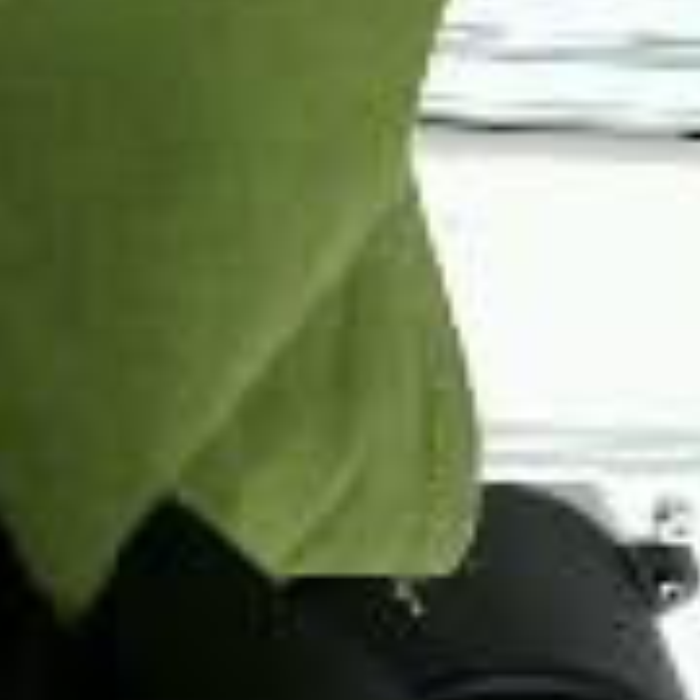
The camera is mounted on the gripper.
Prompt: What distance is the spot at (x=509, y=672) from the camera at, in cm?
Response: It's 40.8 centimeters away.

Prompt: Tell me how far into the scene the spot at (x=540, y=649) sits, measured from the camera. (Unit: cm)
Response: I'd say 41.7 centimeters.

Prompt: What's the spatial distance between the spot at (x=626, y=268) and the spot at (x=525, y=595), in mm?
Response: roughly 83 millimeters

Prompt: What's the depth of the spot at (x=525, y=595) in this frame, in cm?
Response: 43.5 centimeters or so.

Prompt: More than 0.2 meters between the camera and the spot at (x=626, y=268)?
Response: Yes.

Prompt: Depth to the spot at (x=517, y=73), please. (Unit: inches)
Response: Close to 16.6 inches.

